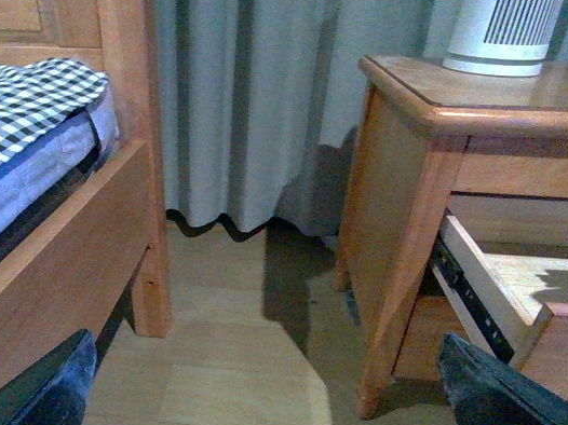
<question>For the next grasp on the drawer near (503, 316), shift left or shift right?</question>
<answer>right</answer>
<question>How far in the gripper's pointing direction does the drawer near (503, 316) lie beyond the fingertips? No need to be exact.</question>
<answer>roughly 0.20 m</answer>
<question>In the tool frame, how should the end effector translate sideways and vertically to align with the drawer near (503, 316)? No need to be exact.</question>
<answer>right: 0.22 m, down: 0.15 m</answer>
